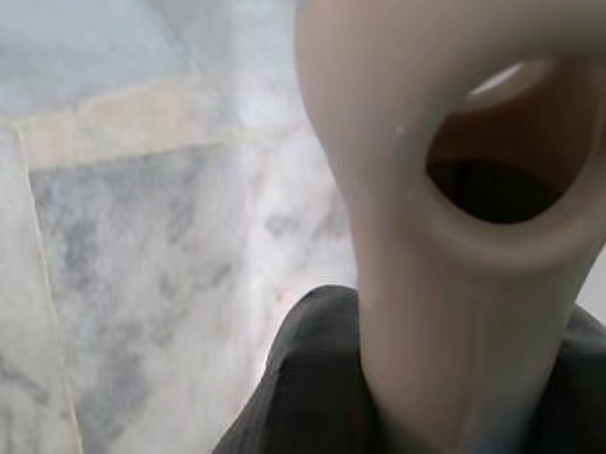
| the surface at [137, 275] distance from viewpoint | 68.7 cm |
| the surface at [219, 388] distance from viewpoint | 68.0 cm |
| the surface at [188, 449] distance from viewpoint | 69.3 cm |
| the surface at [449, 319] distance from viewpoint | 5.9 cm |
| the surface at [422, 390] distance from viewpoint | 6.6 cm |
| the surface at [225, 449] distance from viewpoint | 7.8 cm |
